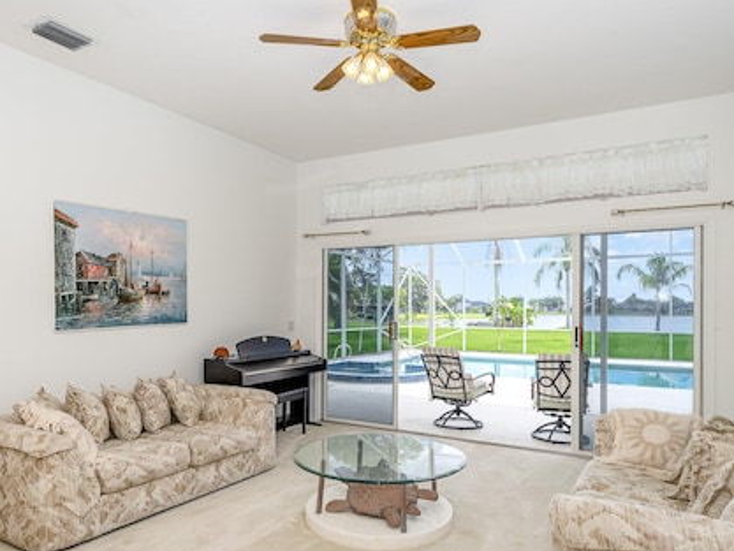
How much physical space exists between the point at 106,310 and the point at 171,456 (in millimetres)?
1437

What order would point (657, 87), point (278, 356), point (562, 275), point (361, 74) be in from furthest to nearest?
point (562, 275)
point (278, 356)
point (657, 87)
point (361, 74)

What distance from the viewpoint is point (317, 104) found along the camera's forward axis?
15.2ft

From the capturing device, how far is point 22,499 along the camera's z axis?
2.74 meters

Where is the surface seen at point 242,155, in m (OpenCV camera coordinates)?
(-1.35, -1.27, 5.64)

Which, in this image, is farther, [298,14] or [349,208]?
[349,208]

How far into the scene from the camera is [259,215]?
5881 millimetres

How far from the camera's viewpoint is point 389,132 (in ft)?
17.9

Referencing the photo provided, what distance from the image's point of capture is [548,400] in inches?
217

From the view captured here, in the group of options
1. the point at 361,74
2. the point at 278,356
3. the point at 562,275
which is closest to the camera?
the point at 361,74

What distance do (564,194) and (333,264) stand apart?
2.66 m

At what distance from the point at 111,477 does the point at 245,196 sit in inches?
134

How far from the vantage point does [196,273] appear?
16.3 feet

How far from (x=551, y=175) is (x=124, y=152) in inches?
152

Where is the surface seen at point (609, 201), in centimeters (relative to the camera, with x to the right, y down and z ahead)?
(219, -66, 498)

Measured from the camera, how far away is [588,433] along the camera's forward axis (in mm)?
5219

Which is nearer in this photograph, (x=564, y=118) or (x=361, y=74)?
(x=361, y=74)

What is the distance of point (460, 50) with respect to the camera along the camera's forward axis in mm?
3692

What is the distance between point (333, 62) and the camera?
12.5ft

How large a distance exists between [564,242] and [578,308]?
14.7ft

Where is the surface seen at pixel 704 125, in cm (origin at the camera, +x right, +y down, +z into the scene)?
(280, -123, 465)

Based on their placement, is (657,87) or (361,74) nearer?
(361,74)

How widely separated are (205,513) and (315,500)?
731mm
